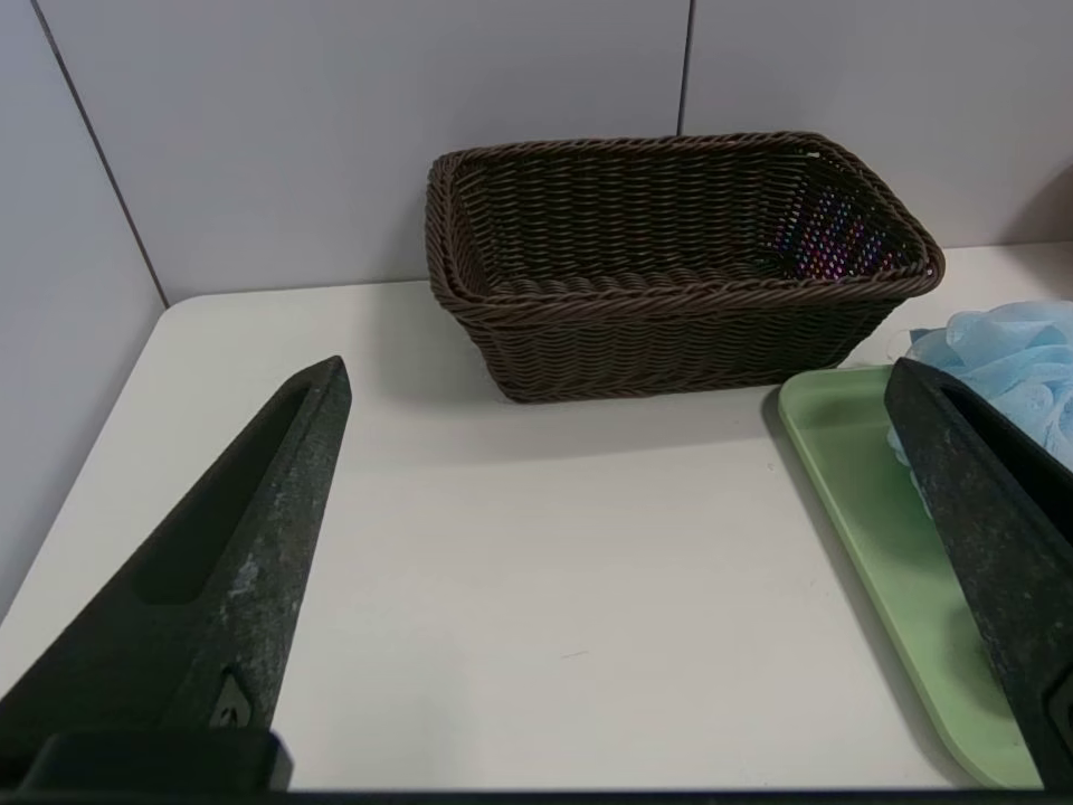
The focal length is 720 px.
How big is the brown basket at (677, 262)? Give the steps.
Actual size: about 29.2 cm
Edge pixels: (429, 279), (940, 248)
Size in pixels = sqrt((940 - 429)^2 + (279 - 248)^2) = 512 px
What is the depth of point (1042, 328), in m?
0.328
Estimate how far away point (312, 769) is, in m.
0.301
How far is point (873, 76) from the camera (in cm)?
51.2
